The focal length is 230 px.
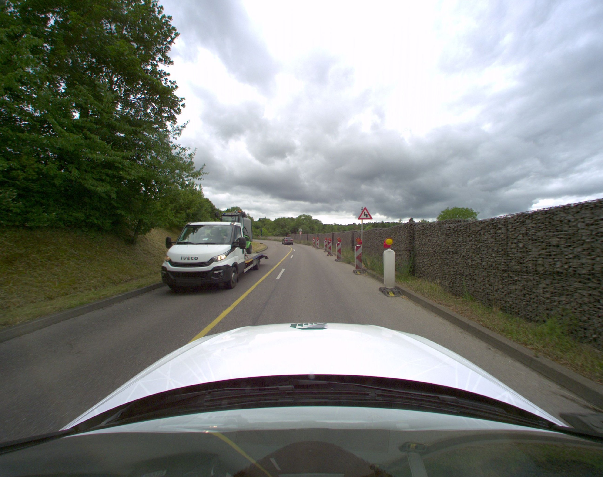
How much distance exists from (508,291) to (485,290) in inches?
18.6

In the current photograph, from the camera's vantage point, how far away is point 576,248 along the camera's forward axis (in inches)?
124

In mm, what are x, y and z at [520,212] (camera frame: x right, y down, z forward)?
(3749, -427, 3948)

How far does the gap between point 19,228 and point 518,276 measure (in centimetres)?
1245

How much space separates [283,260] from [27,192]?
11.5 meters

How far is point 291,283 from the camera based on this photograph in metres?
7.72

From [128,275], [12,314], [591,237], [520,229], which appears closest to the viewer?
[591,237]

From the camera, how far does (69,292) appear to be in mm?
5994

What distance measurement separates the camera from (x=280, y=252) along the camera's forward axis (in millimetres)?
24188

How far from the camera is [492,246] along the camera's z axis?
4.53m

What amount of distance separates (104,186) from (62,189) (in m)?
1.03

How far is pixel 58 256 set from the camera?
6.77 metres

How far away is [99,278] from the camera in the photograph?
7.11m

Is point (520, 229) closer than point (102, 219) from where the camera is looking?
Yes

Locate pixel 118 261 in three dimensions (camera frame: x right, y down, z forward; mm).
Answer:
(-6989, 914, 8415)

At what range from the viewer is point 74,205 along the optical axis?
8168 mm

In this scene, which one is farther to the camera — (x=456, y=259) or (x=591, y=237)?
(x=456, y=259)

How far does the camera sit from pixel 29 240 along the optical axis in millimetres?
6533

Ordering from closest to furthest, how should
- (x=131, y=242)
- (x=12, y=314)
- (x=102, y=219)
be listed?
(x=12, y=314) < (x=102, y=219) < (x=131, y=242)

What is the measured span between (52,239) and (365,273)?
10893mm

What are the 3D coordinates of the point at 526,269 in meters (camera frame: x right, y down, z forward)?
(3.74, 0.54, 3.83)

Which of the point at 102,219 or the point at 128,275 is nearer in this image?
the point at 128,275

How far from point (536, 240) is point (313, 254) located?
58.5ft
